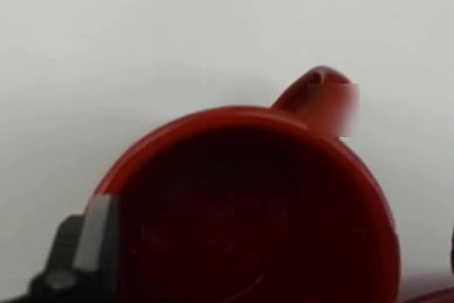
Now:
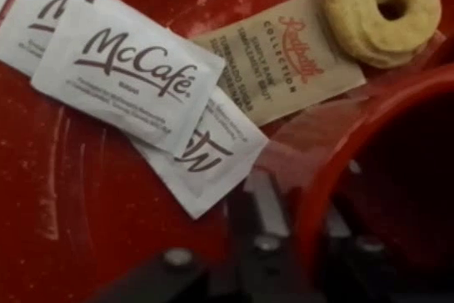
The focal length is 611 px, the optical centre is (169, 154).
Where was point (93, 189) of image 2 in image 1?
out of view
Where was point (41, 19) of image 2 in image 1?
out of view
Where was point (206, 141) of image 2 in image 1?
out of view
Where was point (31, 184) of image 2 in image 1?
out of view
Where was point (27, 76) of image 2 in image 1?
out of view
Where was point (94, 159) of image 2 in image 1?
out of view
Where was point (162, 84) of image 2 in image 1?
out of view
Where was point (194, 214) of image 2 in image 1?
out of view
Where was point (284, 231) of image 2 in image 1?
on the gripper
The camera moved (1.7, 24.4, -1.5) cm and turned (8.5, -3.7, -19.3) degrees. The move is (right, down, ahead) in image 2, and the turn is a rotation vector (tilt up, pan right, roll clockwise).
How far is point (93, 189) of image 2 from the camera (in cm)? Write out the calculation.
Match in image 1: out of view, so can't triangulate
Depth by eye ≈ 24.7 cm
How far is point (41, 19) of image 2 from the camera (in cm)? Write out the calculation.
Match in image 1: out of view, so can't triangulate
Depth by eye ≈ 23.2 cm
